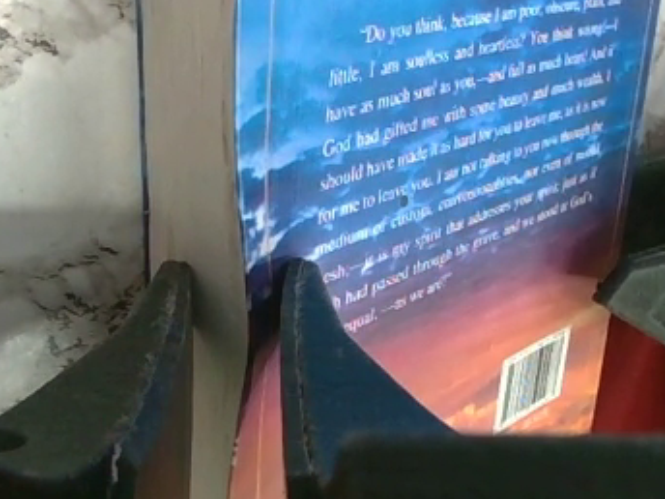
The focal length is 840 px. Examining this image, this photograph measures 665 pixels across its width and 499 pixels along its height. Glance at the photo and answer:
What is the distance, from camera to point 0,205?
12.9 centimetres

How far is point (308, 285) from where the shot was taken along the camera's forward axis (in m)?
0.131

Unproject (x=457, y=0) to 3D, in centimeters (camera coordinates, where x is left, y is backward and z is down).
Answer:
(-2.3, -15.6, -4.7)

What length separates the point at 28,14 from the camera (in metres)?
0.121

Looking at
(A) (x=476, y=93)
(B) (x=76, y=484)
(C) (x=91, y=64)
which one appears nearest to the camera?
(B) (x=76, y=484)

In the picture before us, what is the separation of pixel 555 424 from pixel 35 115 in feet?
0.594

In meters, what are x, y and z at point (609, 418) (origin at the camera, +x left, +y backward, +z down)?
(-0.099, -0.313, 0.060)

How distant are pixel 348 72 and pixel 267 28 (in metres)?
0.020

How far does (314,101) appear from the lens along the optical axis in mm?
137

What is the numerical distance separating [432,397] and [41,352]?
9.1 centimetres

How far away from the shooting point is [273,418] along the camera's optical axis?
0.500 feet

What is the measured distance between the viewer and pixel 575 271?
0.230 m

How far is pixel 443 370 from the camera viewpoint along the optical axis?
0.197 meters

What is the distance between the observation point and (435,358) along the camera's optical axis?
0.193 m

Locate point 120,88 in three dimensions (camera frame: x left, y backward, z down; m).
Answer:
(0.036, -0.138, -0.027)

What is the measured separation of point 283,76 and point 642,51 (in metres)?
0.128

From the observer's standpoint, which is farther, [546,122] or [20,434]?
[546,122]

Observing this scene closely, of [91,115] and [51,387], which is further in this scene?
[91,115]

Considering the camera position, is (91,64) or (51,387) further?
(91,64)

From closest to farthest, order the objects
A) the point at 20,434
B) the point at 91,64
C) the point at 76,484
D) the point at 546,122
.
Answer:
the point at 76,484, the point at 20,434, the point at 91,64, the point at 546,122

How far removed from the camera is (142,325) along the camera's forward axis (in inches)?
4.32

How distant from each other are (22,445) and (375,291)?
0.102 metres
